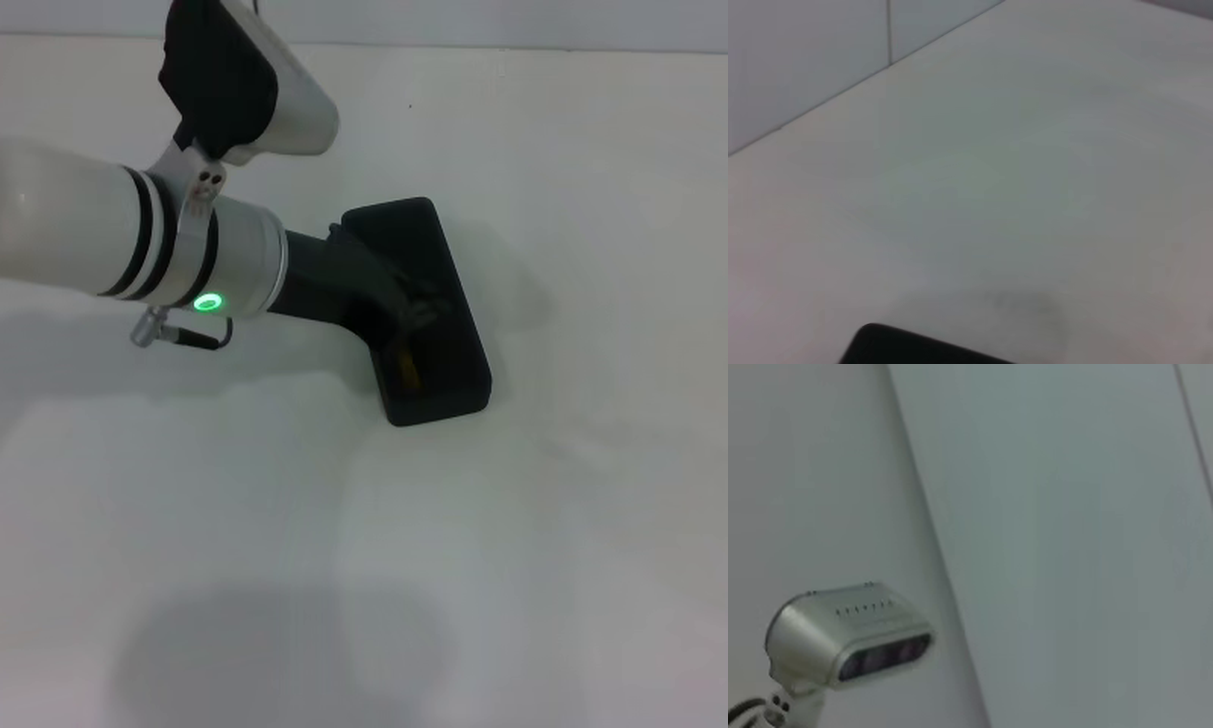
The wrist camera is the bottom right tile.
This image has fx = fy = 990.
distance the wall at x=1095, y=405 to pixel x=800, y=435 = 38.3 cm
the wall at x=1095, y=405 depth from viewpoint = 79.0 cm
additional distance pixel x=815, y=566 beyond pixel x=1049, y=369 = 20.4 cm
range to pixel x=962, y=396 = 96.3 cm
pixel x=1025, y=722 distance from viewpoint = 100.4 cm
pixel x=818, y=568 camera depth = 103.8 cm
